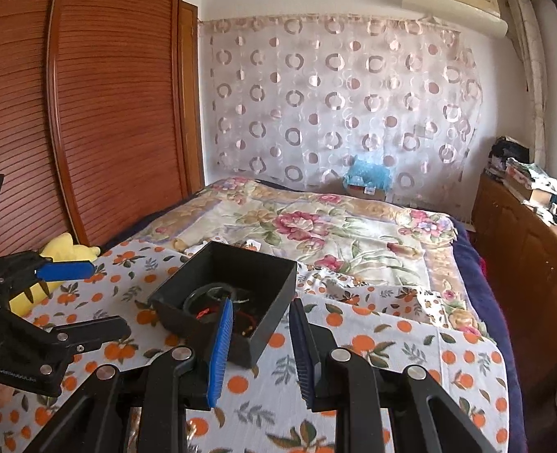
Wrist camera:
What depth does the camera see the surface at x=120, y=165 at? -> 0.91 meters.
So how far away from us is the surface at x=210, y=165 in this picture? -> The camera is 2.32 meters from the surface at x=210, y=165.
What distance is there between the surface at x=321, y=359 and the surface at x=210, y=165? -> Looks like 2.43 meters.
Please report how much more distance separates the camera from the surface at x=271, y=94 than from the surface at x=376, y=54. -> Just about 0.39 meters.
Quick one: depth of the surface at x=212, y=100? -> It's about 2.02 meters away.
